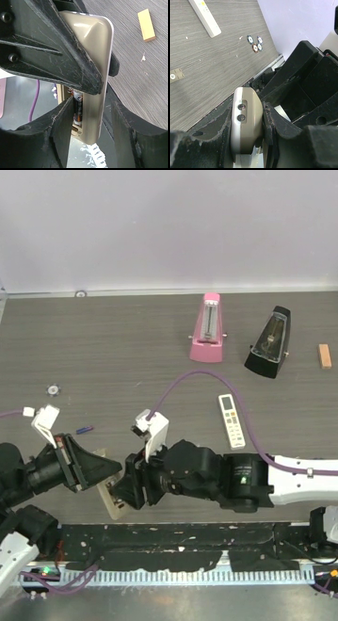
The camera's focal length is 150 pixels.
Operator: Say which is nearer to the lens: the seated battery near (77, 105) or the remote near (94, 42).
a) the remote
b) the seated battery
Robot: a
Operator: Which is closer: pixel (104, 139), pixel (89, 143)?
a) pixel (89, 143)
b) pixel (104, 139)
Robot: a
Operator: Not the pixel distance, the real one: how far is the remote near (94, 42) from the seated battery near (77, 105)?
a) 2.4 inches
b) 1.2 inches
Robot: a
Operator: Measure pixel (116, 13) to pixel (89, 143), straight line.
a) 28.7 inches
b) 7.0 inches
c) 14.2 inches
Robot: c
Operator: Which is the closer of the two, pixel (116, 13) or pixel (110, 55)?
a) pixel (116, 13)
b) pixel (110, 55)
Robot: b
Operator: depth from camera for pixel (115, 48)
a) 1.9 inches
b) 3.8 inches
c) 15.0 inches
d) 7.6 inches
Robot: c
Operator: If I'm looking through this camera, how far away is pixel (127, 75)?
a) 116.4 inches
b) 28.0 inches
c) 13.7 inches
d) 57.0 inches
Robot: c
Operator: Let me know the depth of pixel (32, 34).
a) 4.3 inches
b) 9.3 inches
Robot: a
